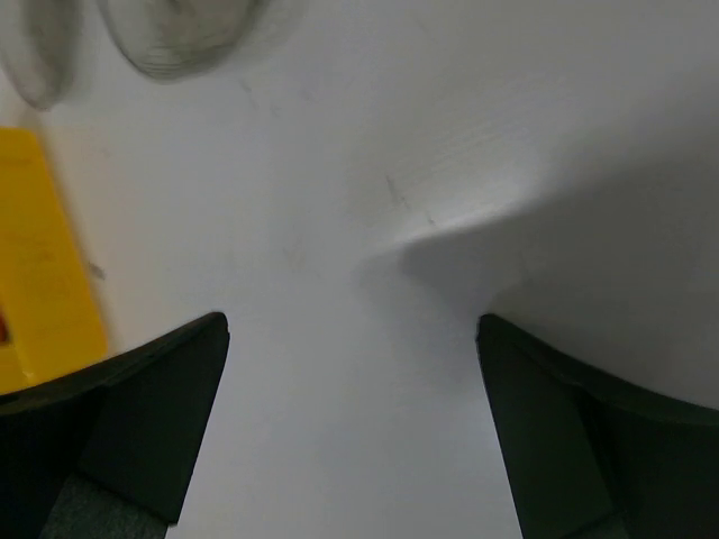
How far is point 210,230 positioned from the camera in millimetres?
246

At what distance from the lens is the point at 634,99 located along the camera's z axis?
0.368 ft

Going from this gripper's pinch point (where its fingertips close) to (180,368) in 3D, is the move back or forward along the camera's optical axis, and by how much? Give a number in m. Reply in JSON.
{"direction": "back", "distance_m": 0.037}

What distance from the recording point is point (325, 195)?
0.186 meters

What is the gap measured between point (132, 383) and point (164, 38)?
0.703 ft

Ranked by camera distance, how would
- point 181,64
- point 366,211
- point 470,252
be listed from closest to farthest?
point 470,252 < point 366,211 < point 181,64

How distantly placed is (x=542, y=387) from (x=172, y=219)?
0.794 ft

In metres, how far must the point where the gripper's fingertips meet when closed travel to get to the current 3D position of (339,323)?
0.049

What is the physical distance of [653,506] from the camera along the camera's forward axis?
0.061 m

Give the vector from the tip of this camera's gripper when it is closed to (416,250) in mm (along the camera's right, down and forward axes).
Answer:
(23, -25, 14)

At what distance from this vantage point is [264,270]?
0.223 m

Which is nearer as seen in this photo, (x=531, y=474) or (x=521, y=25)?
(x=531, y=474)

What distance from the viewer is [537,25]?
0.401 feet

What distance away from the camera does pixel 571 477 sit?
0.082 metres

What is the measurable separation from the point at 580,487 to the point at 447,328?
86mm

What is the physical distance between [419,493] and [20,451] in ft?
0.531

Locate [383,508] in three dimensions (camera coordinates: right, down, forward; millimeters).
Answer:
(7, 113, 205)

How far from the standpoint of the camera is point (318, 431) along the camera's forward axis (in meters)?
0.223

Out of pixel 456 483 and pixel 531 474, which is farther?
pixel 456 483

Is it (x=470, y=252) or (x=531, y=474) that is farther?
(x=470, y=252)

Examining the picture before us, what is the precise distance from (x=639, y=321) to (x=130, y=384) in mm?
129

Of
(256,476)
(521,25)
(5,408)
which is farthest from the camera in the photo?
(256,476)

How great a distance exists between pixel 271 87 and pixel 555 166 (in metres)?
0.127

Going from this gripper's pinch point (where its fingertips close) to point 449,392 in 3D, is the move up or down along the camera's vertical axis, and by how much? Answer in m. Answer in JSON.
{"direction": "down", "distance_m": 0.029}

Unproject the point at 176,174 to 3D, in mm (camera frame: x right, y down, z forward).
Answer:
(-112, -54, 256)

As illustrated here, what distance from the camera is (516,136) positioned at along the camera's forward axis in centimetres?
13.2

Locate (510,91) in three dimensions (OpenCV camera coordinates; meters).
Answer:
(0.042, -0.052, 0.131)
